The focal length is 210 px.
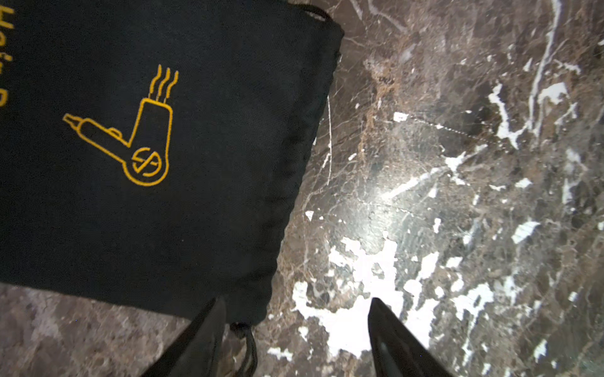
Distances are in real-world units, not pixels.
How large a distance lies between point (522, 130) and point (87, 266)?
12.90 inches

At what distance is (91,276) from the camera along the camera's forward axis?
13.2cm

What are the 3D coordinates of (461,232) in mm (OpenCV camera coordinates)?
(136, 34, 172)

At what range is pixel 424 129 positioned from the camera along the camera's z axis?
0.16m

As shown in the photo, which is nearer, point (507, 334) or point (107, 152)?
point (107, 152)

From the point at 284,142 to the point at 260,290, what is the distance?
0.309 feet

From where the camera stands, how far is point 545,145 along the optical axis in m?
0.17

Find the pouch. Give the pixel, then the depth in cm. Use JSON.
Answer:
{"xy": [146, 146], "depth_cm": 13.5}

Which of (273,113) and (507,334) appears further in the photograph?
(507,334)

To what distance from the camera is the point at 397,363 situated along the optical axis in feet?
0.22

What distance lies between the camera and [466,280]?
0.18m

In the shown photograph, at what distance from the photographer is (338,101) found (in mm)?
151

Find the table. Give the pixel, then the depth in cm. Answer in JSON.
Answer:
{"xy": [375, 228], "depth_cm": 16.3}

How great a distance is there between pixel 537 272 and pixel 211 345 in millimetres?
266

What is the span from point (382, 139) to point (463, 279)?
133 millimetres

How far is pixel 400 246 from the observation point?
16.7cm

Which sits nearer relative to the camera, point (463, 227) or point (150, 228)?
point (150, 228)

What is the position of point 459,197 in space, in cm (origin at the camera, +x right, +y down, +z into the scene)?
(13.2, 0.7, 16.9)

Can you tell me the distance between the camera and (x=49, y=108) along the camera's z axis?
0.408ft
